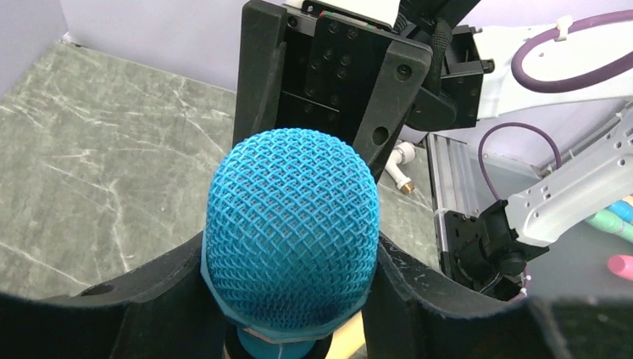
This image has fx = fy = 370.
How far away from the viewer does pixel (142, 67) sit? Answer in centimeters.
63.9 cm or so.
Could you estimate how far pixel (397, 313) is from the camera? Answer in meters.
0.084 m.
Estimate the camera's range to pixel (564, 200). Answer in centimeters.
Somewhere near 42.4 cm.
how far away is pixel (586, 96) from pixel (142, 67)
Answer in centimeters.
Straight line: 64.1 cm.
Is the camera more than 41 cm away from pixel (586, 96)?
no
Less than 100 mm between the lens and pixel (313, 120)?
no
